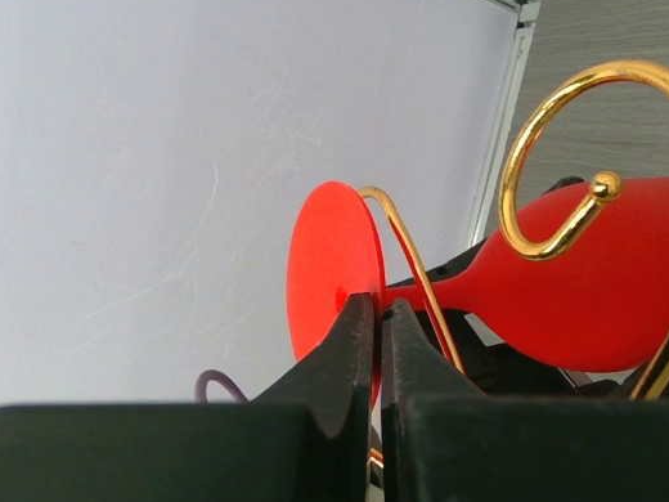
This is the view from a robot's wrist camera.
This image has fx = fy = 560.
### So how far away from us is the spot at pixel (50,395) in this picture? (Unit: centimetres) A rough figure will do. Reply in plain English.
The estimated depth of the spot at pixel (50,395) from the camera is 60 cm.

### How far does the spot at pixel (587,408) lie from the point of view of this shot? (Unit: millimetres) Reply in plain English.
Looking through the camera, the spot at pixel (587,408) is about 32 mm away.

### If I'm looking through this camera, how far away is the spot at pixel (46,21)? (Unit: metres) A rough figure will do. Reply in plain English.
The camera is separated from the spot at pixel (46,21) by 0.51 m.

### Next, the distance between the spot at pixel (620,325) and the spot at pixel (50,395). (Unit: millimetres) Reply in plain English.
The spot at pixel (620,325) and the spot at pixel (50,395) sit about 571 mm from each other.

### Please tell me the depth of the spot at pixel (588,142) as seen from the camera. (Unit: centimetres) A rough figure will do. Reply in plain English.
Seen from the camera, the spot at pixel (588,142) lies at a depth of 52 cm.

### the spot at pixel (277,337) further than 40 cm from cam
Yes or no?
Yes.

